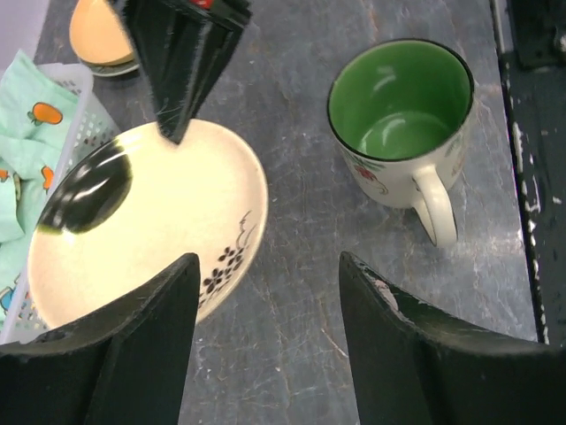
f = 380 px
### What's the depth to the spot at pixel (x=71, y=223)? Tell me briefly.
Looks like 24.2 centimeters.

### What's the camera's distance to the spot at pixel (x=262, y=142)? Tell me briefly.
Depth: 43.8 centimeters.

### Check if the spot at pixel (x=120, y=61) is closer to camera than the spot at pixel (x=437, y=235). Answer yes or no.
No.

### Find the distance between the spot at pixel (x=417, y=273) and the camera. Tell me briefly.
33.9 centimeters, roughly.

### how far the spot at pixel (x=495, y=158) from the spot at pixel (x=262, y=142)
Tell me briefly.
They're about 23.6 centimeters apart.

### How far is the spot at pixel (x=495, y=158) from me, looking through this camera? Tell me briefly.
34.4 centimeters from the camera.

